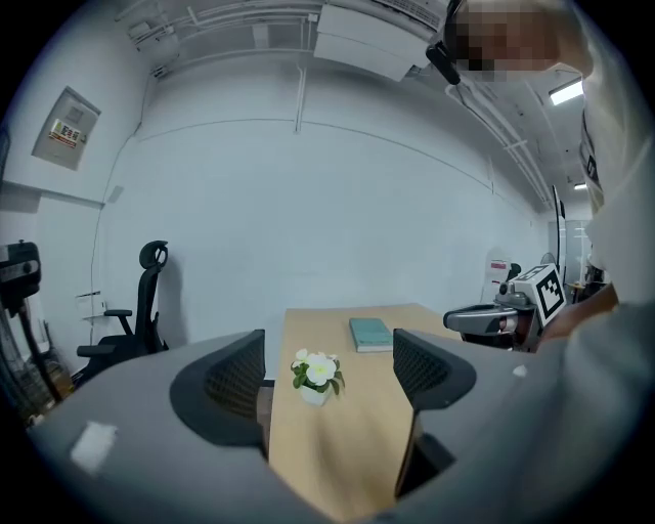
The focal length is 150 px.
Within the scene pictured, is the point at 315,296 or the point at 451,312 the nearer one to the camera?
the point at 451,312

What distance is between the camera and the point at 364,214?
1.052 metres

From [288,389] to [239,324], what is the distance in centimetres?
77.5

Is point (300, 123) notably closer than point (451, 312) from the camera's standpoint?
No

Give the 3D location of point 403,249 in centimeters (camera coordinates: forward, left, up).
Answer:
(112.9, -57.9, 7.5)

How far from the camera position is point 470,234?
1.314 metres

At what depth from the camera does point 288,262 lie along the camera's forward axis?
96.3cm

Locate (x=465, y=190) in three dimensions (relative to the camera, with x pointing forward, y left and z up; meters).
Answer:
(1.283, -1.487, 0.746)

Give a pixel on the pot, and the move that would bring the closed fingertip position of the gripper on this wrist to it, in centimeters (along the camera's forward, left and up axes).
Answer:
(313, 396), offset (18.0, 4.4, -26.9)

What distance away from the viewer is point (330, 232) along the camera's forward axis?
100.8cm

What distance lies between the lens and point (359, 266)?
1.060m

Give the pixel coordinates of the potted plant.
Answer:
(315, 376)

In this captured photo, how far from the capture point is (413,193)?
3.718ft

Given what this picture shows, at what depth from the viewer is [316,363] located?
29.1 centimetres

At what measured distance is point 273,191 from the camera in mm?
921

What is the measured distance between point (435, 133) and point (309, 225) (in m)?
1.712

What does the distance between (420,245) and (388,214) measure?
15.10 inches

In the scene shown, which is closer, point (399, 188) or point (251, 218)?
point (251, 218)

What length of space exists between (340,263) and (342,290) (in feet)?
0.605
